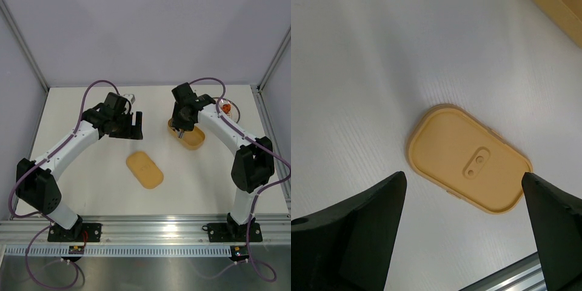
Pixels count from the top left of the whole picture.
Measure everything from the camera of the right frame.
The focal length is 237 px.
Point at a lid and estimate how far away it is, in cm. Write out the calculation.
Pixel: (468, 159)
Edges: (447, 191), (490, 129)
Span in the image = √((490 − 447)² + (191 − 129)²) = 75 px
True span ≈ 10.0 cm
Depth = focal length × true span ÷ span in the image = 237 × 10.0 ÷ 75 = 31.6 cm
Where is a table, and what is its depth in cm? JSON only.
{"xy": [347, 72], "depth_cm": 25.8}
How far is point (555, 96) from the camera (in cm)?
33.7
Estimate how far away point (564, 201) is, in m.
0.10
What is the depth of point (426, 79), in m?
0.28
